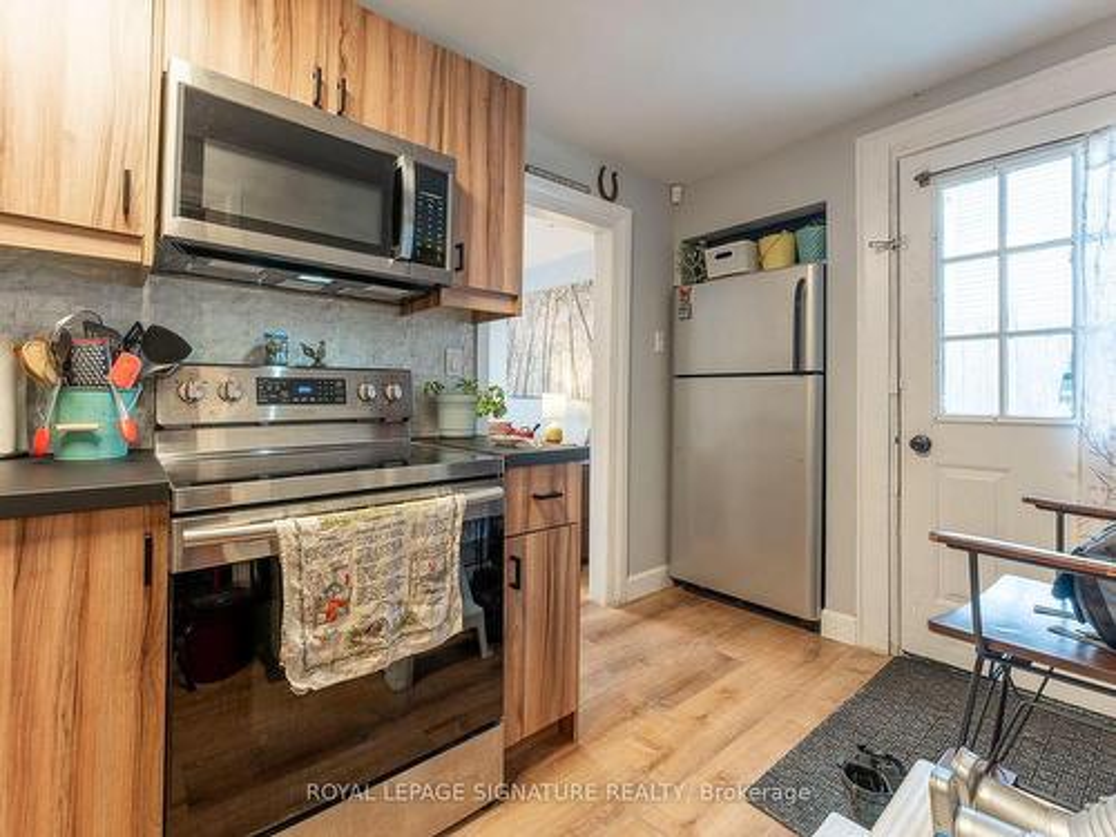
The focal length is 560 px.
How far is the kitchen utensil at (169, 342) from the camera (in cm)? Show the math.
Endpoints: (139, 348), (192, 348)
Physical span ≈ 13.3 cm
Apparent span = 192 - 139 = 53 px
Distance from the camera = focal length * physical span / apparent span = 560 * 13.3 / 53 = 140.5 cm
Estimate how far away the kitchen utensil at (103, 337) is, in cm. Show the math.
Endpoints: (83, 322), (122, 348)
Physical span ≈ 11.4 cm
Apparent span = sqrt((122 - 83)^2 + (348 - 322)^2) = 47 px
Distance from the camera = focal length * physical span / apparent span = 560 * 11.4 / 47 = 135.8 cm
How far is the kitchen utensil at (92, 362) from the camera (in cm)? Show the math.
Endpoints: (89, 337), (89, 386)
Physical span ≈ 11.4 cm
Apparent span = 386 - 337 = 49 px
Distance from the camera = focal length * physical span / apparent span = 560 * 11.4 / 49 = 130.3 cm
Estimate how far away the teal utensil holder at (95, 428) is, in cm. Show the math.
Endpoints: (54, 411), (138, 410)
Physical span ≈ 19.4 cm
Apparent span = sqrt((138 - 54)^2 + (411 - 410)^2) = 84 px
Distance from the camera = focal length * physical span / apparent span = 560 * 19.4 / 84 = 129.3 cm
